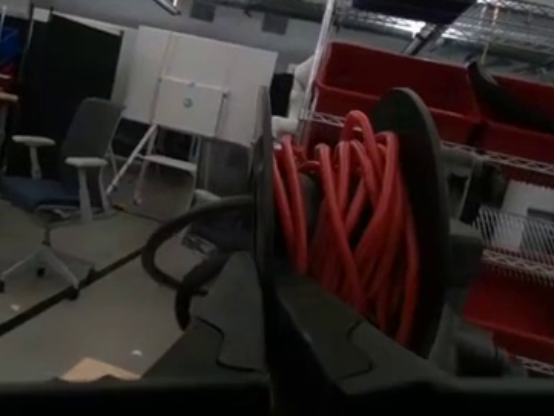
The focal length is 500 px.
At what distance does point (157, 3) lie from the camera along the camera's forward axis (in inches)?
205.84

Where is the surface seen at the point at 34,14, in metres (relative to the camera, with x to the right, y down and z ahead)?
(-2.256, -1.802, 4.344)

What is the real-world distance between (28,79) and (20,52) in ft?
1.648

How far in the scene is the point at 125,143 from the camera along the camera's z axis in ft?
16.675

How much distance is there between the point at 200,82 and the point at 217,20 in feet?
2.580

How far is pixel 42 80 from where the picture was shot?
13.354ft

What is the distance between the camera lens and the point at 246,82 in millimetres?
4918

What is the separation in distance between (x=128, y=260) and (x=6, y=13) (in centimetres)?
284.1

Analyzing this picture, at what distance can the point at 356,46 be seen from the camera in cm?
195.7

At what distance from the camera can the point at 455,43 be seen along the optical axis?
4704mm

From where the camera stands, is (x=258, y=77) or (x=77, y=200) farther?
(x=258, y=77)

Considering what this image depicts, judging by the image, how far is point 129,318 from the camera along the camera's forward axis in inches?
105.18

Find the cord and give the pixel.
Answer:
(347, 214)

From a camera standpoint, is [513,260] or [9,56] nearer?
[513,260]

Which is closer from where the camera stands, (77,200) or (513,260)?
(513,260)

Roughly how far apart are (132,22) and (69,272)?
3.404m

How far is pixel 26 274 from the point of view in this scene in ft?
9.355

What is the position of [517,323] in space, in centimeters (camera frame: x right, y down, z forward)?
(87.2, 41.9, 192.0)
